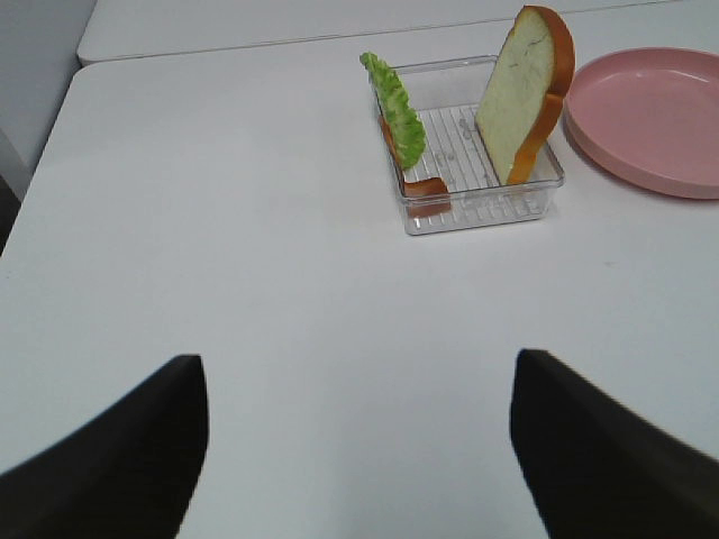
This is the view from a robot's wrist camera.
Relative to the camera, the bread at (525, 92) sits at a depth of 18.1 in.
From the camera's viewpoint, the farther of the surface at (416, 521) and the surface at (89, 245) is the surface at (89, 245).
The surface at (617, 220) appears at a camera distance of 18.7 in.
